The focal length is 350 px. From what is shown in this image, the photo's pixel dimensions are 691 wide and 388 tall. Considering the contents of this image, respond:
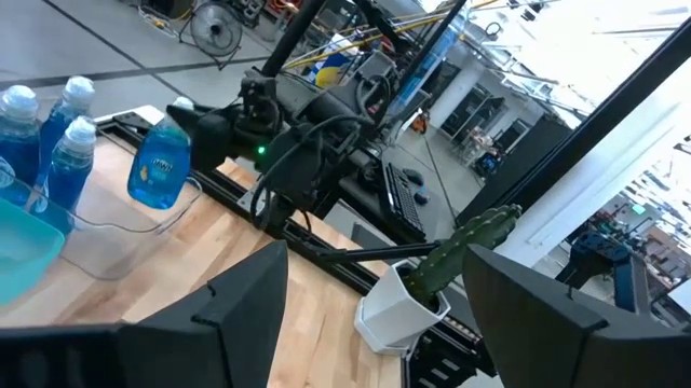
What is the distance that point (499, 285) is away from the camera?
3.32 inches

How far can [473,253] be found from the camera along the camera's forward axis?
9.8 cm

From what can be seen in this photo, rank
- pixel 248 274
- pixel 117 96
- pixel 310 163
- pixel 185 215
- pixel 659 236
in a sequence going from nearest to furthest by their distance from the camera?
pixel 248 274
pixel 310 163
pixel 185 215
pixel 117 96
pixel 659 236

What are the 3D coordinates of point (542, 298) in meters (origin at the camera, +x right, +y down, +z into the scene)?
(0.039, 0.021, 0.070)

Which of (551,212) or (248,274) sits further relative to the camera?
(551,212)

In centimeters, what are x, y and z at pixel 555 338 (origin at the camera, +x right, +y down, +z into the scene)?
(3.9, 2.7, 6.6)

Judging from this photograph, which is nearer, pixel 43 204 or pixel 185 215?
pixel 43 204

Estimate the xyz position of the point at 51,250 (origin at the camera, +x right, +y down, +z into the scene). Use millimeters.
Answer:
(-349, 64, 406)

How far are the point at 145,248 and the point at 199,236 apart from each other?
9.4 centimetres

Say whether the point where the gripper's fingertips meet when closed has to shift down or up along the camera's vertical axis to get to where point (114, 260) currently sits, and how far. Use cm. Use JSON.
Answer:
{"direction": "down", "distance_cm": 7.3}

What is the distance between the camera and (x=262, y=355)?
3.27 inches

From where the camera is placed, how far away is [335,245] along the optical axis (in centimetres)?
79.6

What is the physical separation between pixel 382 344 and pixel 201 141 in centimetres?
47.3

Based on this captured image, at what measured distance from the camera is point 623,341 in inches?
2.09

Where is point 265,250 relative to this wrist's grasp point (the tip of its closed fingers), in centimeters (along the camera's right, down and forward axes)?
(-3.3, -0.4, -1.2)

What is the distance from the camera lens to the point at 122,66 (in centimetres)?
254.1

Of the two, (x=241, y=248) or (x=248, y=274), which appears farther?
(x=241, y=248)

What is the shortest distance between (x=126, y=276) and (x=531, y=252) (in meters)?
3.299

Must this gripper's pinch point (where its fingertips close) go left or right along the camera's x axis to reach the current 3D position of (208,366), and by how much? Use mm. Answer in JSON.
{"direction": "left", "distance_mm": 33}

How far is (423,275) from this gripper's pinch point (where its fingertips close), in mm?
541

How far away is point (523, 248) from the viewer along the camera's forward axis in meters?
3.138

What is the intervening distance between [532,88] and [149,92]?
13.406 ft

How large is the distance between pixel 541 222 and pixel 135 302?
3252mm

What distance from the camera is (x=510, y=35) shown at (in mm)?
4079

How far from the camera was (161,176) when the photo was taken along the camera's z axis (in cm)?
43.8

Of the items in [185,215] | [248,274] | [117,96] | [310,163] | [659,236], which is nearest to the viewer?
[248,274]

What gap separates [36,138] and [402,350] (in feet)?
2.127
